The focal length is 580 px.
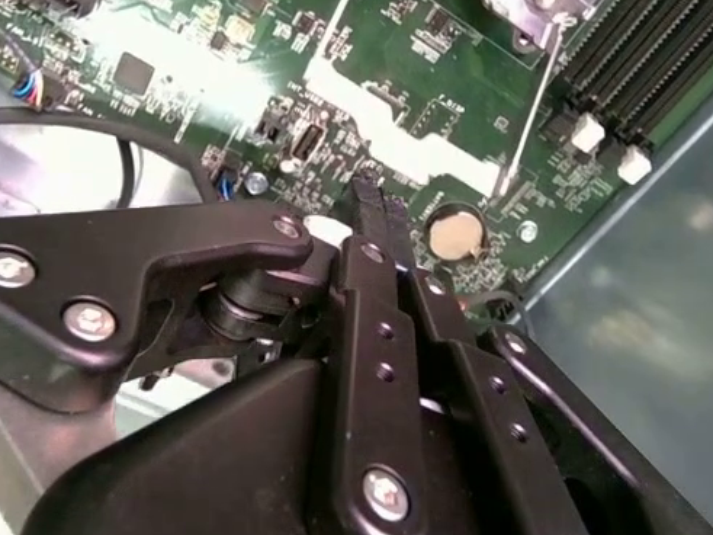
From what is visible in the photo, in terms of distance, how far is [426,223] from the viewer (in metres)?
0.21

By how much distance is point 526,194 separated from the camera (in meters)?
0.21

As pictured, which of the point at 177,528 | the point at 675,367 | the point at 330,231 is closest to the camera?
the point at 177,528

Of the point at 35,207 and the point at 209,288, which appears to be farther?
the point at 35,207

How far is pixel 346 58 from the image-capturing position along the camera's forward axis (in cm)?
18.1

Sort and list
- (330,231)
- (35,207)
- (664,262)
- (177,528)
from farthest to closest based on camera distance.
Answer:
(35,207) → (664,262) → (330,231) → (177,528)

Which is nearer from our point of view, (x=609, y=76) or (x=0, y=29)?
(x=0, y=29)

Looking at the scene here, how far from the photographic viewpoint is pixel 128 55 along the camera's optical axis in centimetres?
17.7

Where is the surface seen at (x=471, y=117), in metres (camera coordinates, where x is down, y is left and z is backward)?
(-0.050, -0.038, -0.193)

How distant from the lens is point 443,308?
121 millimetres

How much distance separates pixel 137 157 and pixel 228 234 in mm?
127

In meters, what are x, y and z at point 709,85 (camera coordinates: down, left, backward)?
(-0.059, -0.113, -0.189)

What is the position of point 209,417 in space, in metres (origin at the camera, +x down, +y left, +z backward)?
(0.019, 0.018, -0.070)

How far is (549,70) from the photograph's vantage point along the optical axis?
0.18 m

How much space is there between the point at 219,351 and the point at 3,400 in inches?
1.75

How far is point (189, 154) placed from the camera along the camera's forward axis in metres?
0.18

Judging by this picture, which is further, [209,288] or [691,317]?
[691,317]

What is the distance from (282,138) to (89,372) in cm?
13.9

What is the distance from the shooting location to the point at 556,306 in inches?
8.40

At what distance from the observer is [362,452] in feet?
0.22

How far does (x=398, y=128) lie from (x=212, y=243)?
0.11 meters

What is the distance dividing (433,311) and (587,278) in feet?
0.36
